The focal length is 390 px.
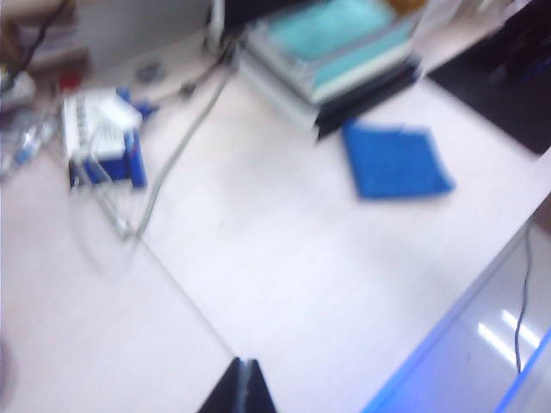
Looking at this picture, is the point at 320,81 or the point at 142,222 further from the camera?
the point at 320,81

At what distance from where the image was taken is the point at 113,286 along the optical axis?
1.590 ft

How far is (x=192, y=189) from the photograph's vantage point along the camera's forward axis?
57.7cm

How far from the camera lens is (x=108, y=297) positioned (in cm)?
47.7

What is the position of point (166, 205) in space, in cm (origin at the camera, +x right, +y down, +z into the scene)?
(-16.6, -0.3, 55.7)

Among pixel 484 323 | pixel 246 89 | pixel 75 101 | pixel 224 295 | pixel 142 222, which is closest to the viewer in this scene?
pixel 224 295

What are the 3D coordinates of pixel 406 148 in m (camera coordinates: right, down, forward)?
(0.212, -0.101, 0.669)

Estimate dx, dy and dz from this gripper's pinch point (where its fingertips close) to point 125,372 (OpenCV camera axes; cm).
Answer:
(-16.5, 14.5, 34.1)

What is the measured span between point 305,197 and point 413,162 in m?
0.202

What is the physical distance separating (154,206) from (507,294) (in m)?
1.411

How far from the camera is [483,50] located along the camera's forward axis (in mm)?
881

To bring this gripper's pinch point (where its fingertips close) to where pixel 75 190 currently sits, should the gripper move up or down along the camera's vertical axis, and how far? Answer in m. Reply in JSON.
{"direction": "up", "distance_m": 0.061}

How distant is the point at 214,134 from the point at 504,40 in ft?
1.388

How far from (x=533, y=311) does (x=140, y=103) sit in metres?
1.519

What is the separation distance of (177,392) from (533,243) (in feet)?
5.399

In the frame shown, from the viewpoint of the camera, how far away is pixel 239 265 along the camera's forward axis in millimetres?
523

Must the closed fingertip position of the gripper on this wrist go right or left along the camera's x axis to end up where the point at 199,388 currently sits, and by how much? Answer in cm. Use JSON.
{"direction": "left", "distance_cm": 8.4}

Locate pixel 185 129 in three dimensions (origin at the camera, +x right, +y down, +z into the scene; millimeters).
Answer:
(-159, -128, 639)

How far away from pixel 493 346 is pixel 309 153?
44.65 inches

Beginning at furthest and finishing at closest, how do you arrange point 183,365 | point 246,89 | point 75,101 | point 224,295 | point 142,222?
point 246,89
point 75,101
point 142,222
point 224,295
point 183,365

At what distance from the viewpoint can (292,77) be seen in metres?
0.645

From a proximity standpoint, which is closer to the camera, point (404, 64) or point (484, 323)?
point (404, 64)

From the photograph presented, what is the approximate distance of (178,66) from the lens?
2.327 ft

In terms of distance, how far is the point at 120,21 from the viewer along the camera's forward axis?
0.574 m

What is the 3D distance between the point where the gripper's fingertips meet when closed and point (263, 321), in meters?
0.406

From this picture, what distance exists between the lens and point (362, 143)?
0.653 m

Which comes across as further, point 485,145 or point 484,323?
point 484,323
